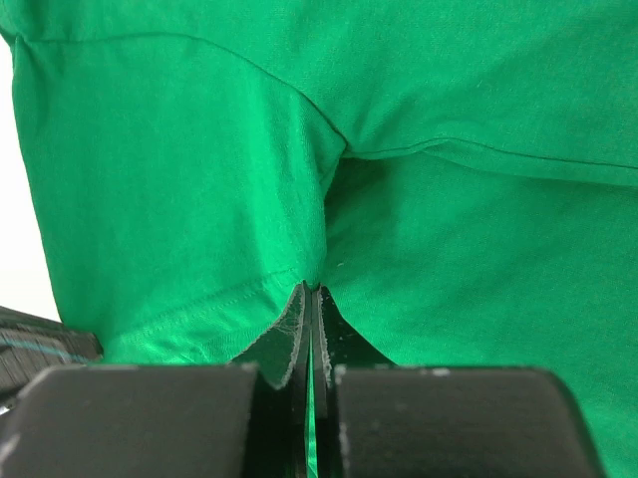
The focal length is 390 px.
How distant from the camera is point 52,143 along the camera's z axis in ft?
0.678

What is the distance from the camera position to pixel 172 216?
19.7 centimetres

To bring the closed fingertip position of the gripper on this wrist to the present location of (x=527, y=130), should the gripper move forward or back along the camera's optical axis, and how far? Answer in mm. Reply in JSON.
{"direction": "back", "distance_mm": 20}

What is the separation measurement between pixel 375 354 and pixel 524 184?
0.309 feet

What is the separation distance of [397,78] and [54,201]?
18.7 cm

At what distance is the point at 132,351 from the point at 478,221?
17.9 centimetres

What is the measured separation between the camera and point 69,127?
204mm

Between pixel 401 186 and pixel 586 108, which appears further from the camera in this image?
pixel 401 186

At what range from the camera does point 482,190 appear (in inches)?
5.76

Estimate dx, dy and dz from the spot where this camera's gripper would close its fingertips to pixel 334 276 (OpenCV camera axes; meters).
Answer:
(0.010, -0.004, 0.029)

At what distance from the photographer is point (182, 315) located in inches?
7.63

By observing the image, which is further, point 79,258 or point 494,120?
point 79,258

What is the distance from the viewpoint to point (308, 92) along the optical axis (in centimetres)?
15.1

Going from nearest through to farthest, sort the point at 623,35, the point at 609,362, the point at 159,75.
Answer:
1. the point at 623,35
2. the point at 609,362
3. the point at 159,75

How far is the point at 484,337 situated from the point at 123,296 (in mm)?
177

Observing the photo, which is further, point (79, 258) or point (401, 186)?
point (79, 258)

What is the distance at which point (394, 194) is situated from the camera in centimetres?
16.3

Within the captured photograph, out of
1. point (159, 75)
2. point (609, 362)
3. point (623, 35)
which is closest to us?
point (623, 35)

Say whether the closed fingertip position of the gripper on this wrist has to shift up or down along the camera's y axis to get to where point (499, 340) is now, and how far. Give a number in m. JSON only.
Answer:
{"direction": "down", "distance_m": 0.019}

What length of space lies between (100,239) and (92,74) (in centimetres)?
8.6

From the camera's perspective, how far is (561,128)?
12.5cm

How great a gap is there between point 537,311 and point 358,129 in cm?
9.7

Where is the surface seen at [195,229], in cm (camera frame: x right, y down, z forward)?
(-6.0, -0.5, 19.4)

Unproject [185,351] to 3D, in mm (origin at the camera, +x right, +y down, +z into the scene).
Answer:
(-68, 57, 200)

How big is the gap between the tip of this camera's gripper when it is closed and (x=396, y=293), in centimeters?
4.0

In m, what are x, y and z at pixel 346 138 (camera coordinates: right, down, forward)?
(0.011, -0.040, 0.153)

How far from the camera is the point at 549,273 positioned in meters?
0.142
